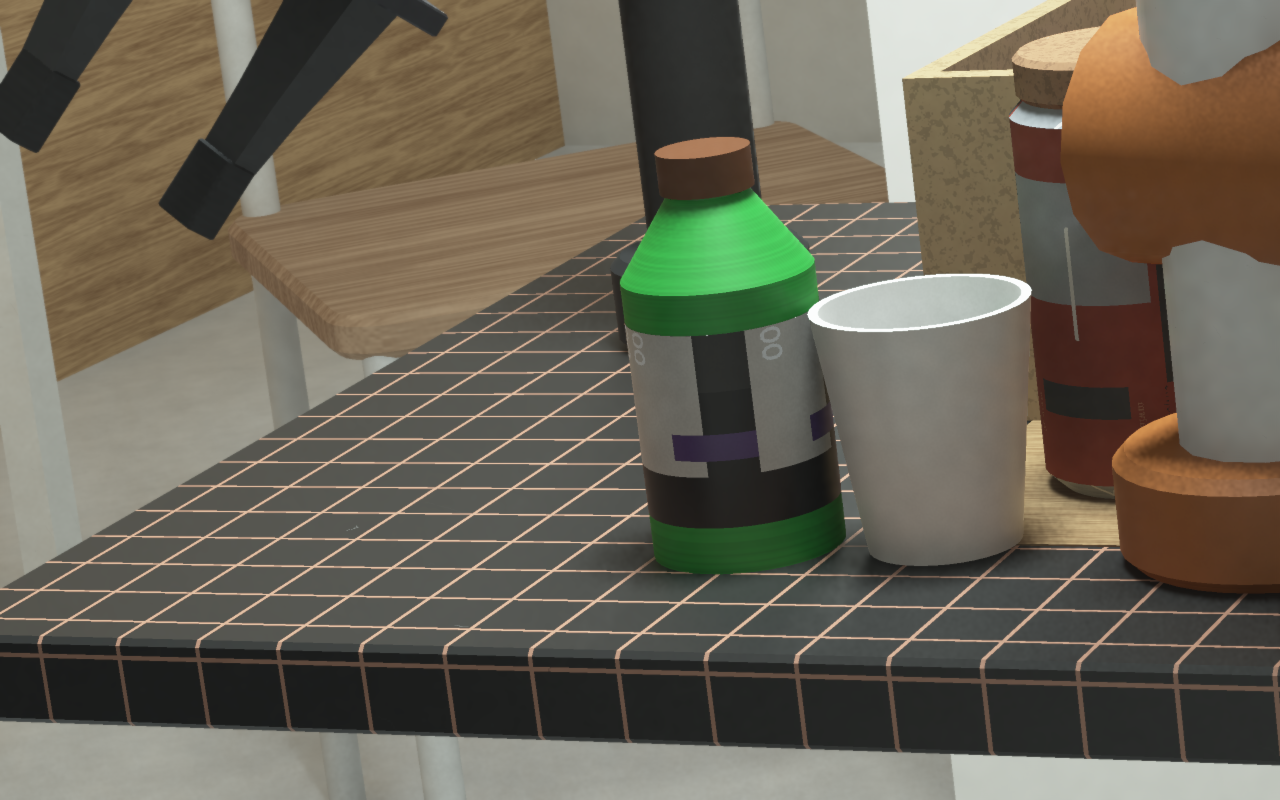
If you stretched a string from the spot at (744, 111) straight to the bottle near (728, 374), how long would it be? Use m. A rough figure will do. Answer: 0.3
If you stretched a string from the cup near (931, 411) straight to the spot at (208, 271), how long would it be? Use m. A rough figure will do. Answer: 3.8
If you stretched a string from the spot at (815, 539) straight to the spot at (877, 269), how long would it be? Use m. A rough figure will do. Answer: 0.4
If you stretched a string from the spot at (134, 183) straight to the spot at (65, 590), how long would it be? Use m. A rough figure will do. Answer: 3.6
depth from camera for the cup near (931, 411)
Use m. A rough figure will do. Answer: 1.4
